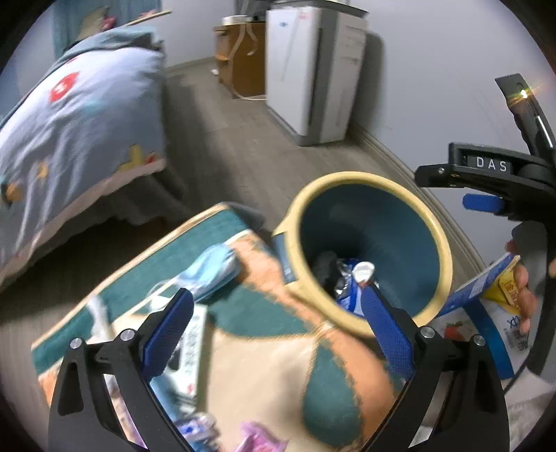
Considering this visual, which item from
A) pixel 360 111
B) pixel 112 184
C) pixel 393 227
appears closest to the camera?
pixel 112 184

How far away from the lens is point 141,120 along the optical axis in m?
0.248

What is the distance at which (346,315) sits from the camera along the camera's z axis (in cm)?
20.3

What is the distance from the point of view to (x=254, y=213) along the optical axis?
0.448 metres

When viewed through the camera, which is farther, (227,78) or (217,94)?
(217,94)

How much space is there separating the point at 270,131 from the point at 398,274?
0.781 meters

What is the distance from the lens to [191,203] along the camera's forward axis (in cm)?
63.1

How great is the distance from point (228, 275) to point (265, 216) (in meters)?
0.385

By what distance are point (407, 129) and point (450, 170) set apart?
2.233 feet

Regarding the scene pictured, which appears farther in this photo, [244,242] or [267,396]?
[244,242]

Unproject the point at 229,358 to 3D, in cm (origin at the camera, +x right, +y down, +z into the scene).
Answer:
(-5.5, 14.4, 20.3)

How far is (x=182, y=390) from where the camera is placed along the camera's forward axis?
0.161 meters

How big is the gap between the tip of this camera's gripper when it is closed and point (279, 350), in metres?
0.128

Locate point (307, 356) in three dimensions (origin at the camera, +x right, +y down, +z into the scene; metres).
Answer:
(0.032, 0.140, 0.206)

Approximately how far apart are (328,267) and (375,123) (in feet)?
2.094

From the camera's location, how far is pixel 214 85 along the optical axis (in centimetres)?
133.0

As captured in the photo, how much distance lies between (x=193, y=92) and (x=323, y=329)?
5.464 ft

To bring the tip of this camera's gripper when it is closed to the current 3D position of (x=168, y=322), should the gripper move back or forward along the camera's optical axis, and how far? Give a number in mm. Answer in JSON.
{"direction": "back", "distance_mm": 52}

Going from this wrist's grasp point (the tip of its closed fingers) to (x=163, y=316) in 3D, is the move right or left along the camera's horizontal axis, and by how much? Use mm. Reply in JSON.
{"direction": "left", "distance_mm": 51}

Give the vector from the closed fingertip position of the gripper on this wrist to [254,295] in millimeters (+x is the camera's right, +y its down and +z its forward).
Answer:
(-28, 43, 115)

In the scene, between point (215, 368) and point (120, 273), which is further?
point (120, 273)

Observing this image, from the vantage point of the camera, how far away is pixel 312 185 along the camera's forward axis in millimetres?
310

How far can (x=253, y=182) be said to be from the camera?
2.255 feet

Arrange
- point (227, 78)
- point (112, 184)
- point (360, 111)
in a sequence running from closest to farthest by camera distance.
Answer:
point (112, 184), point (360, 111), point (227, 78)

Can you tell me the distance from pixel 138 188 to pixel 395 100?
0.835m

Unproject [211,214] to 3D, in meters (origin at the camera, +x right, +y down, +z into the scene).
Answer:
(-0.100, -0.023, 0.308)

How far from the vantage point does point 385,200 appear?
344 millimetres
